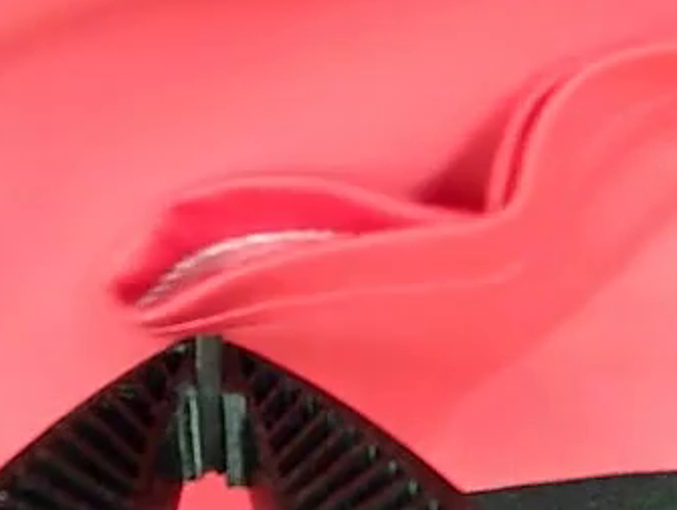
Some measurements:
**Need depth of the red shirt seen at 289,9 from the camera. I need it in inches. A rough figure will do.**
Estimated at 5 inches.

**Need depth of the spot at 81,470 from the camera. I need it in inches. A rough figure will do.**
Estimated at 4 inches.

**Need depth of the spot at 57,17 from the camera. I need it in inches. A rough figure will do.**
Estimated at 5 inches.

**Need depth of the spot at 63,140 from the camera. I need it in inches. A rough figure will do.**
Estimated at 6 inches.

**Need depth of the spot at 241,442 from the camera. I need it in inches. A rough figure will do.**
Estimated at 5 inches.

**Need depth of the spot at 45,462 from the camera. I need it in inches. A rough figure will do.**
Estimated at 4 inches.

